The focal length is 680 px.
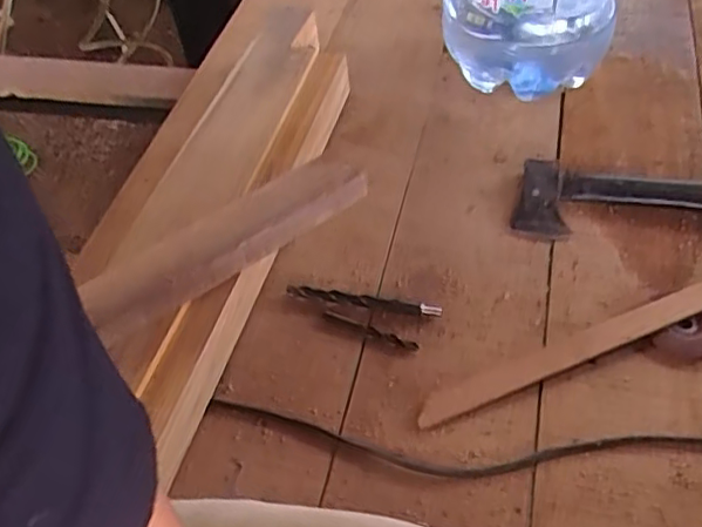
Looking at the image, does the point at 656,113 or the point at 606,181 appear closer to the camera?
the point at 606,181

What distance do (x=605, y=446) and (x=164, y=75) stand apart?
2.845 ft

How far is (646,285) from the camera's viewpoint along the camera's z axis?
29.24 inches

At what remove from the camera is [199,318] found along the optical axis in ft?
2.450

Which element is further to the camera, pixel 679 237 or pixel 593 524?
pixel 679 237

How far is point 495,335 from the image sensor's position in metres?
0.726

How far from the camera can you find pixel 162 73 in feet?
3.654

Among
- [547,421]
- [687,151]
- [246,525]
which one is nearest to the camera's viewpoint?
[246,525]

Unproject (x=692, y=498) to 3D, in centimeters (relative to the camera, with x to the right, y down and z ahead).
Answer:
(31.2, 21.4, 60.0)

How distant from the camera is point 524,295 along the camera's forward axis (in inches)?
29.70

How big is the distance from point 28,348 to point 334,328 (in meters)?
0.547

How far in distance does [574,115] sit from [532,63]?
9.3cm

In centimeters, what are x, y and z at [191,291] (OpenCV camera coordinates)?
(-15.7, 2.8, 67.4)

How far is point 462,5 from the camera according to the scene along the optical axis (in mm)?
934

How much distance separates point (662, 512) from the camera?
592mm

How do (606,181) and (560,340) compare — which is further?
(606,181)

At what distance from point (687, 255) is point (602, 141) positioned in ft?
0.753

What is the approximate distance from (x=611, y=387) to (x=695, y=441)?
3.55 inches

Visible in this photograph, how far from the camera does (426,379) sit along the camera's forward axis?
2.267 ft

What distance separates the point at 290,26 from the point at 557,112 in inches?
16.01

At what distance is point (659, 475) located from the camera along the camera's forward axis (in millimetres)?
612

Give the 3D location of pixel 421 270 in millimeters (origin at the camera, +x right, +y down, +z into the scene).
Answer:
(81, 8, 777)

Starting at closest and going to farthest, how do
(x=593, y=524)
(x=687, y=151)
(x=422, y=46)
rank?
(x=593, y=524) → (x=687, y=151) → (x=422, y=46)
